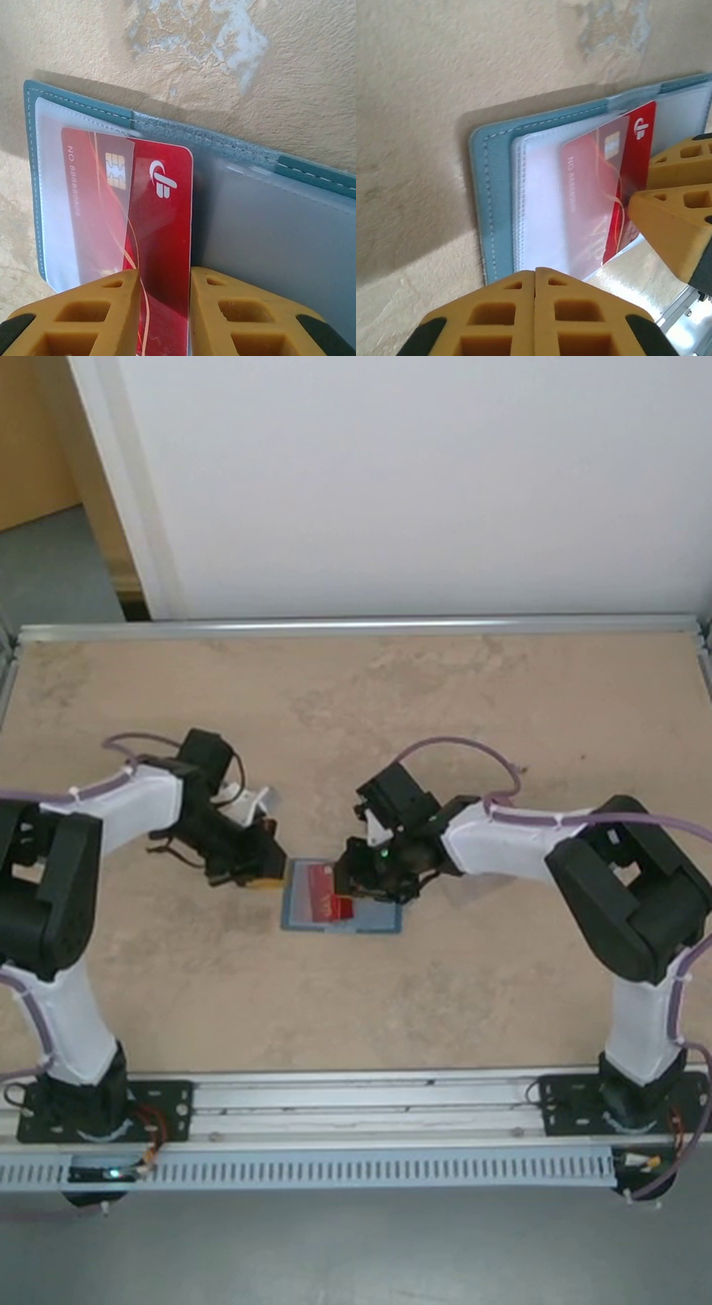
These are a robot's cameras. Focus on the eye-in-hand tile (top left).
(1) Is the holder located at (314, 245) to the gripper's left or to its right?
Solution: right
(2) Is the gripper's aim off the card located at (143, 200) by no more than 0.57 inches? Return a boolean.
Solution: false
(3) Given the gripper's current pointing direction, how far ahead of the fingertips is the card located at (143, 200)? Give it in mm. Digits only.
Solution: 6
